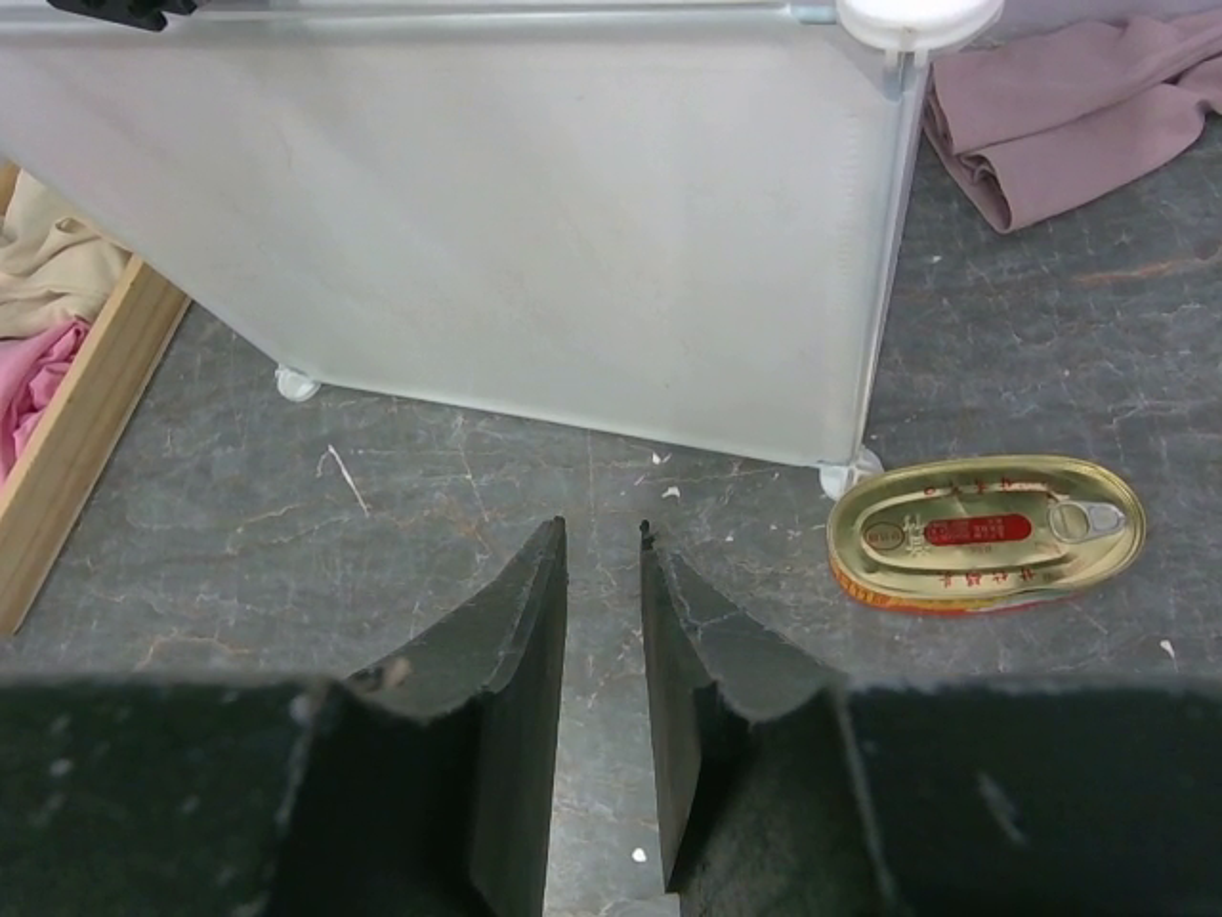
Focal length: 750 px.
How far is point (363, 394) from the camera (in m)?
0.549
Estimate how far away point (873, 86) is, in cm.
18.5
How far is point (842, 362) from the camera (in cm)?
31.7
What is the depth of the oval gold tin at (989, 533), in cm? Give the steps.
True size ≈ 14.8 cm
Endpoints: (828, 550), (1144, 518)
Apparent size = √((1144 - 828)² + (550 - 518)²) = 318 px
Distance from the camera = focal length · true size / apparent size = 750 · 14.8 / 318 = 34.9 cm
